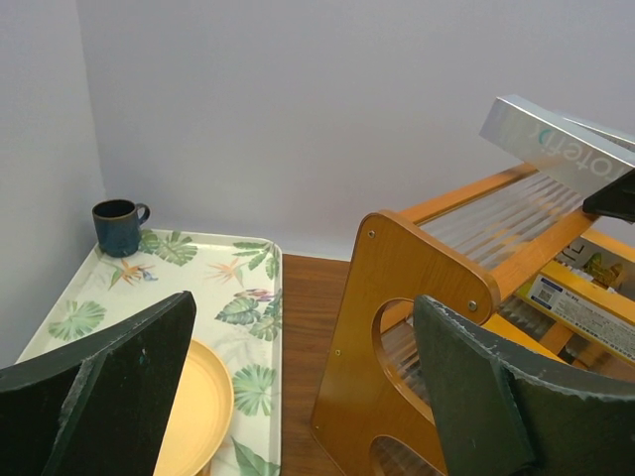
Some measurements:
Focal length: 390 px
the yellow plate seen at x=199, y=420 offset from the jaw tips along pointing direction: 5.6 centimetres
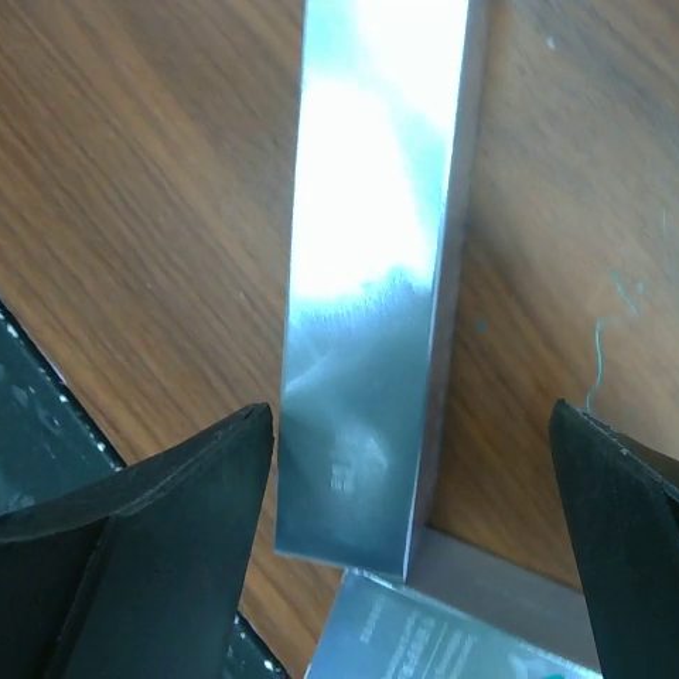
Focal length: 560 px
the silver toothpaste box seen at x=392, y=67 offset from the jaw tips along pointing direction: 4.4 centimetres
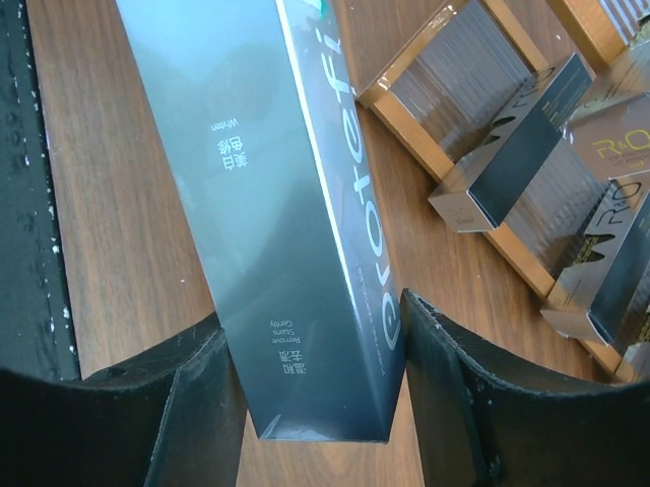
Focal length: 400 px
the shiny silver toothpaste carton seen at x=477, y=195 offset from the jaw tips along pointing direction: 13.8 centimetres
